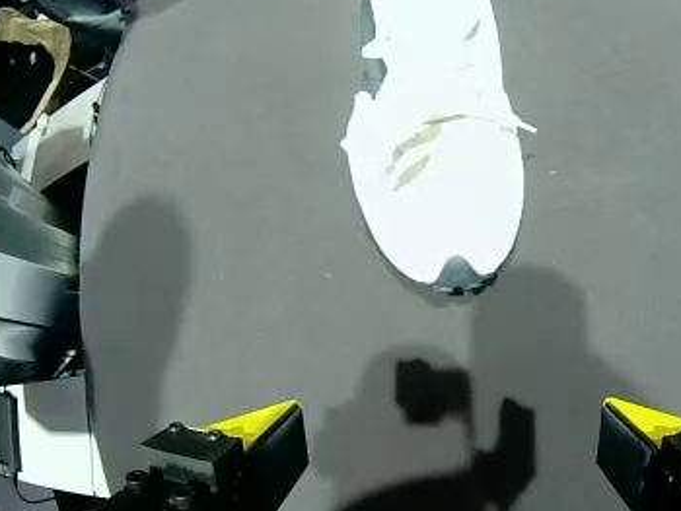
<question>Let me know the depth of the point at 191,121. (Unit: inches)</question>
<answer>14</answer>
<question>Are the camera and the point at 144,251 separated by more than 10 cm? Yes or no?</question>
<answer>yes</answer>
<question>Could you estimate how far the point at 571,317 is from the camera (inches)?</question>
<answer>9</answer>
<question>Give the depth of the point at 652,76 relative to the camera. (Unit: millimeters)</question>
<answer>241</answer>
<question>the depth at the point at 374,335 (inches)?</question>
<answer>10</answer>
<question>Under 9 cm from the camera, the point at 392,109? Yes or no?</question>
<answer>no</answer>
